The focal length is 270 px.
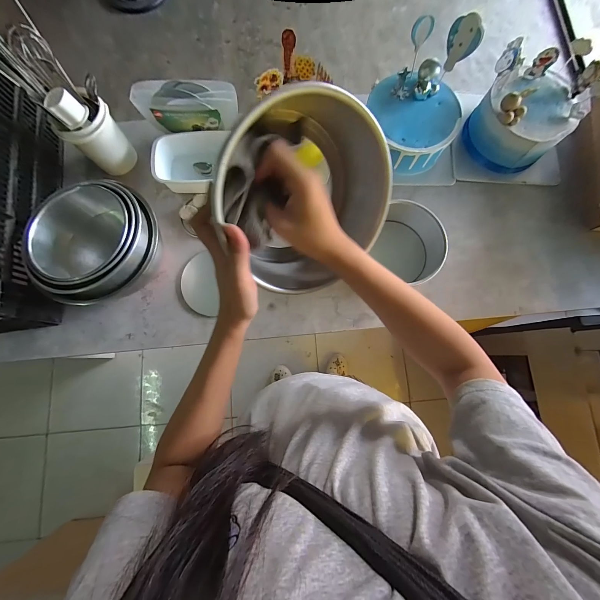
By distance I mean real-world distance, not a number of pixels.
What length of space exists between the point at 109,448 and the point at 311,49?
246.1 cm

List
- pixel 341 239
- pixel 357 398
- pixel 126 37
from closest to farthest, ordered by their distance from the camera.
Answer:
pixel 341 239 < pixel 357 398 < pixel 126 37

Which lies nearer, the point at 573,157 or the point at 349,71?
the point at 573,157

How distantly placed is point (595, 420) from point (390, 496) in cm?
82.5

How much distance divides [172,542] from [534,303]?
0.767 metres

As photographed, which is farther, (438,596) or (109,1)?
(109,1)

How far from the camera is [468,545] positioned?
15.8 cm

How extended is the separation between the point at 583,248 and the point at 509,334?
354mm

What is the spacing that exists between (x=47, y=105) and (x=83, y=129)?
58 millimetres

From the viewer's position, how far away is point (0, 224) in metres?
0.533

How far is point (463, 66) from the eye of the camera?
5.397 ft

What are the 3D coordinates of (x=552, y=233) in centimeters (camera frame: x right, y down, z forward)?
(60.9, -15.8, 65.7)

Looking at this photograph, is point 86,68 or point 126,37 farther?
point 126,37

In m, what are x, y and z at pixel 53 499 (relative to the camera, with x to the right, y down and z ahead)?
(-1.047, 0.851, 1.164)

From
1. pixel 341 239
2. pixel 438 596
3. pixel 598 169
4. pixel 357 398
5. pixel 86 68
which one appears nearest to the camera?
pixel 438 596

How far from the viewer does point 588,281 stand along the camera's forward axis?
2.084 feet

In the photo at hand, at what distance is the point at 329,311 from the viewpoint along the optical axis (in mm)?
633

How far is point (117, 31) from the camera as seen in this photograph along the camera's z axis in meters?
1.687

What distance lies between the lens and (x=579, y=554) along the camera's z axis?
147mm

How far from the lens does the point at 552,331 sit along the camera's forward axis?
2.526 feet

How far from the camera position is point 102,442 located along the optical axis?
1.241 metres

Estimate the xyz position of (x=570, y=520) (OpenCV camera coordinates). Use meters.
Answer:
(0.156, 0.128, 0.156)

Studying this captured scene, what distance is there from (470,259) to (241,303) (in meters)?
0.605
